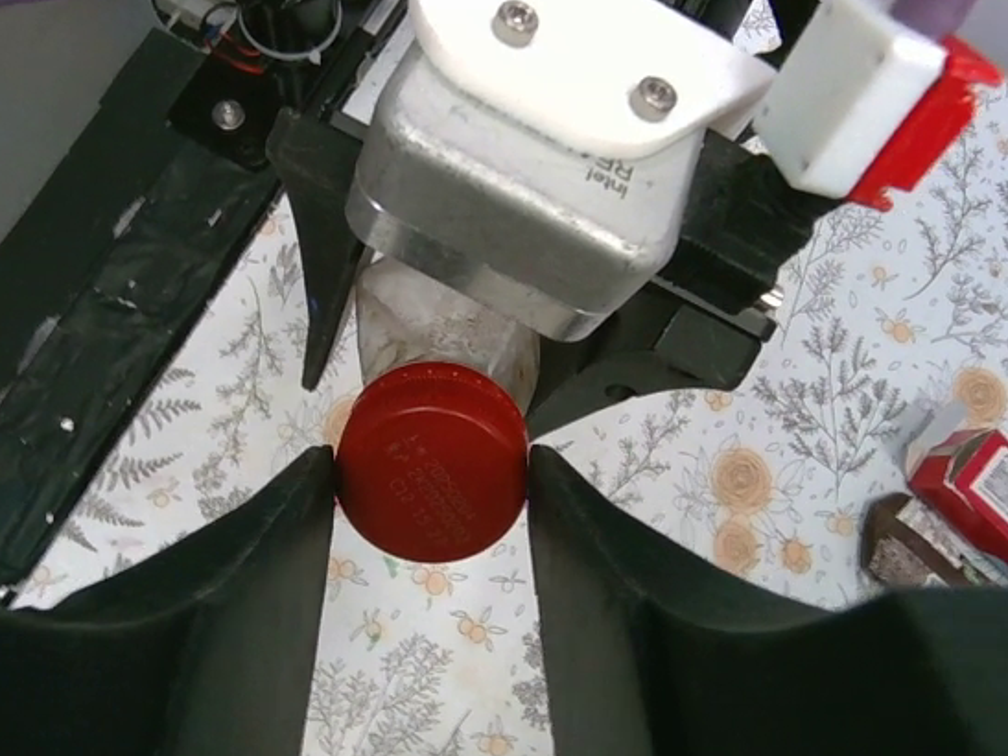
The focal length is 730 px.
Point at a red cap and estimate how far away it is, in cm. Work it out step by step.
Pixel: (433, 437)
Edges: (433, 362), (433, 561)
Span in the image = 561 - 362 = 199 px
True span: about 4.2 cm
Depth = focal length * true span / span in the image = 730 * 4.2 / 199 = 15.4 cm
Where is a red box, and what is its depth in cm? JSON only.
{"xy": [972, 474], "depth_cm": 42.1}
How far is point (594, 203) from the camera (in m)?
0.089
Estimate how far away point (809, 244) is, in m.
0.486
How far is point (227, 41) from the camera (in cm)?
46.6
